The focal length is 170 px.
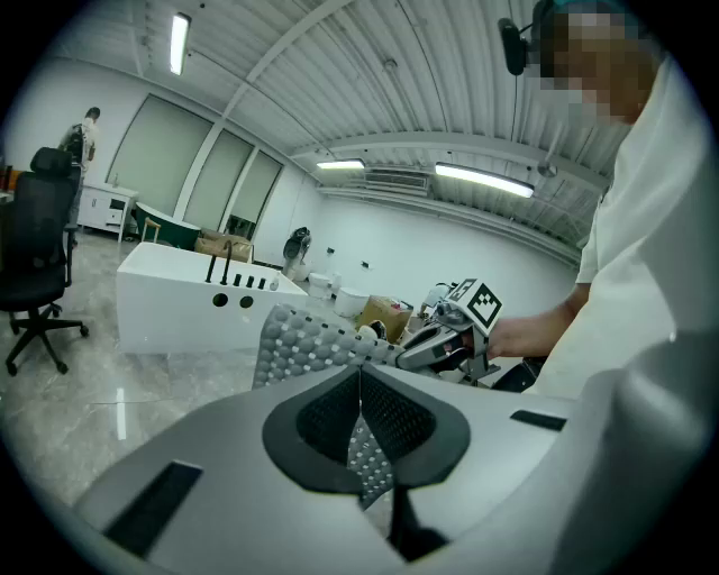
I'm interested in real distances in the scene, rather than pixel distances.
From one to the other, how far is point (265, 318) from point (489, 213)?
11.024 ft

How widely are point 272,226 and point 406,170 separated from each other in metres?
3.278

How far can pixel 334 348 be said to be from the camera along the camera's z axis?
0.804 feet

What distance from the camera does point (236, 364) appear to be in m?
1.062

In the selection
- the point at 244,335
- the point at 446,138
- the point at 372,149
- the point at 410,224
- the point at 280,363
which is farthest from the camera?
the point at 410,224

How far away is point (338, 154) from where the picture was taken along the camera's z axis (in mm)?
2789

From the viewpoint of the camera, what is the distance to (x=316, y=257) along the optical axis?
4535 millimetres

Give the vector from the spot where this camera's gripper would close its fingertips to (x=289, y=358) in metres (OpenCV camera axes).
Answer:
(-0.115, 0.058, 0.127)

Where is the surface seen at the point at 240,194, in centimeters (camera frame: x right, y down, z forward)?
(-262.3, -202.6, 305.5)

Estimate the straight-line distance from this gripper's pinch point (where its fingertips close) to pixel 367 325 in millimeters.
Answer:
2594

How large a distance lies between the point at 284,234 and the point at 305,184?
1.437 meters

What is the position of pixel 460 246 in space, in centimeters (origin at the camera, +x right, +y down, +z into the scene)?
(183.6, -72.6, 280.7)

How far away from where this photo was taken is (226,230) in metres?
3.122

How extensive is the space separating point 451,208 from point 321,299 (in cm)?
305.7

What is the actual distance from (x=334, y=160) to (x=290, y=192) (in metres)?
1.707

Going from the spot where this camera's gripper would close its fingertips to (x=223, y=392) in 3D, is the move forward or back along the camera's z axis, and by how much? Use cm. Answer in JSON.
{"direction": "forward", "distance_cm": 68.4}

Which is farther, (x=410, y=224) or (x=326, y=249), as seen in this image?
(x=326, y=249)

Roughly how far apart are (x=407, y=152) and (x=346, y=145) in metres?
0.970

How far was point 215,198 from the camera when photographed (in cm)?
266.4

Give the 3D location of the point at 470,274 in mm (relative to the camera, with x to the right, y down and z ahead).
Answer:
(1943, -203, 2683)

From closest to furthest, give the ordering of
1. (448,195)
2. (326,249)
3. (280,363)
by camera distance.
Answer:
(280,363), (448,195), (326,249)

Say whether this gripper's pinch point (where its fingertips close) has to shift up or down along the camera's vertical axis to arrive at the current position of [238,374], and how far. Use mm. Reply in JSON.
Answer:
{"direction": "down", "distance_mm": 583}

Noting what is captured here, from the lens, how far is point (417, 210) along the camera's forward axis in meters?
3.194

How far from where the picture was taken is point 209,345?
3.302 feet

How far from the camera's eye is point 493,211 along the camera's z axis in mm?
2468

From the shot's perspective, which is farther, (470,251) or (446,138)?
(470,251)
